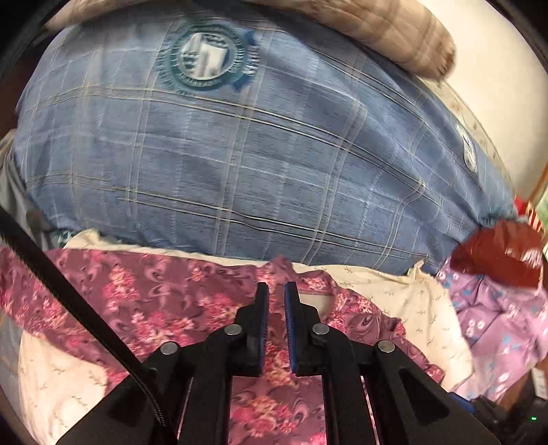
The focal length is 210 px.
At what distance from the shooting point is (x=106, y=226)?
0.288 metres

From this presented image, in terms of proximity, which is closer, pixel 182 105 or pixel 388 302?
pixel 182 105

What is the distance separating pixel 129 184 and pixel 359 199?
0.367 metres

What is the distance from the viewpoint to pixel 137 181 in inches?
10.43

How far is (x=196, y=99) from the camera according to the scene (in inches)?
8.90

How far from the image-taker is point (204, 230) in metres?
0.325

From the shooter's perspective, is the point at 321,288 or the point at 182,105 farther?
the point at 321,288

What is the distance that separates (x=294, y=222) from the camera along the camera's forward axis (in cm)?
33.4

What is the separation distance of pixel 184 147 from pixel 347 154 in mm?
231

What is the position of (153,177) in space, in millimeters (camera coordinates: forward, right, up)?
(268, -181, 75)

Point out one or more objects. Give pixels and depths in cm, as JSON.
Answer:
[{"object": "blue plaid bedcover", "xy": [239, 164], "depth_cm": 28.1}]

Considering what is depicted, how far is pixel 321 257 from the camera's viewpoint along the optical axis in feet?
1.230

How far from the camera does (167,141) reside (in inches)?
9.72

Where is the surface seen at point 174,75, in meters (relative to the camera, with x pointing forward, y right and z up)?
(0.203, -0.136, 0.204)

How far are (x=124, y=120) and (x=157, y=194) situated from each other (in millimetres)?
129

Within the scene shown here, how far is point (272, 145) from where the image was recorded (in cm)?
27.2

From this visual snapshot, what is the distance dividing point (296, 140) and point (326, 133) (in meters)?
0.043
